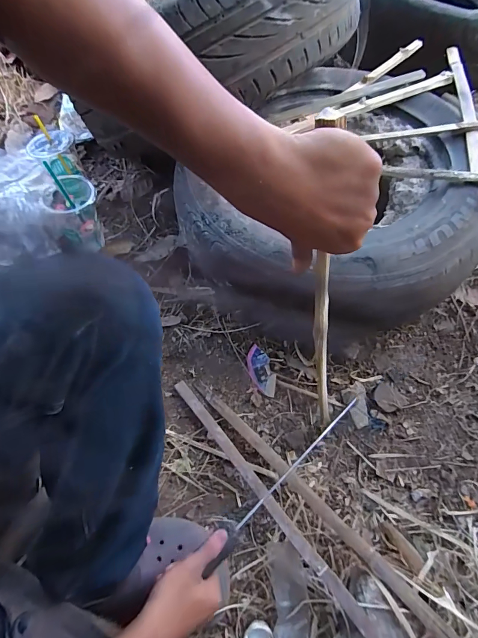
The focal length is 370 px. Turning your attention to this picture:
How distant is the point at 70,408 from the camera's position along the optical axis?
1.074 ft

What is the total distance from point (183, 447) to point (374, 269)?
0.42 metres

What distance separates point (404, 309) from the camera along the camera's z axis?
21.93 inches

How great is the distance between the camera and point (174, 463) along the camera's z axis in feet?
2.04

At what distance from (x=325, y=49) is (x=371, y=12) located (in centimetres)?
46.6

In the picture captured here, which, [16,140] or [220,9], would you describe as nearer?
[220,9]

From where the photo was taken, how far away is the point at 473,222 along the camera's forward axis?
1.785 ft

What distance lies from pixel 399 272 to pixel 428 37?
0.77 meters

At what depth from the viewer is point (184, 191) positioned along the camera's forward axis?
1.991 ft

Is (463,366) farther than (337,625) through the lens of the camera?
Yes

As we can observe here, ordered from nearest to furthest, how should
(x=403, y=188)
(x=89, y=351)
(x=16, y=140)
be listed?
(x=89, y=351) < (x=403, y=188) < (x=16, y=140)

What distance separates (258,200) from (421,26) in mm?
1005

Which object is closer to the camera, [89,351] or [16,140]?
[89,351]

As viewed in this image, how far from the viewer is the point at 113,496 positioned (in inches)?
16.51

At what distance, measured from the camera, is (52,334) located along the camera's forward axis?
0.30m

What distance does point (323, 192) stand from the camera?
9.09 inches

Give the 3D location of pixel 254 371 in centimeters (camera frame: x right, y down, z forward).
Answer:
(3.0, 9.4, 67.0)

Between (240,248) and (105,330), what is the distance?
292 mm

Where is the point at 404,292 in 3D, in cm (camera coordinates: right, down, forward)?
(24.5, -4.1, 52.6)

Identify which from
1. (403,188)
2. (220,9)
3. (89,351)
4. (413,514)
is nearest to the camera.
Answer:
(89,351)

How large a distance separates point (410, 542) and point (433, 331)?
14.24 inches

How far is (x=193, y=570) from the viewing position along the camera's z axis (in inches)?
17.32

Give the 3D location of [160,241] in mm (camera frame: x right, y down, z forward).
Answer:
(-169, -173, 798)
